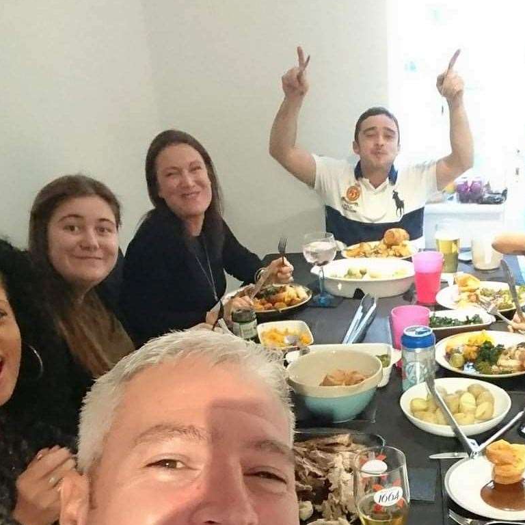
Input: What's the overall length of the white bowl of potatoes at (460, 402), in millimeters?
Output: 240 millimeters
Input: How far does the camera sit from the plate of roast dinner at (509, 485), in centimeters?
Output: 186.1 centimeters
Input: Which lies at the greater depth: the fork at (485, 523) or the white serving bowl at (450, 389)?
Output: the white serving bowl
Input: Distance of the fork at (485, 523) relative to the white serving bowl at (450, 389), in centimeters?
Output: 52.9 centimeters
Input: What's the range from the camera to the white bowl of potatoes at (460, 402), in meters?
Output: 2.157 meters
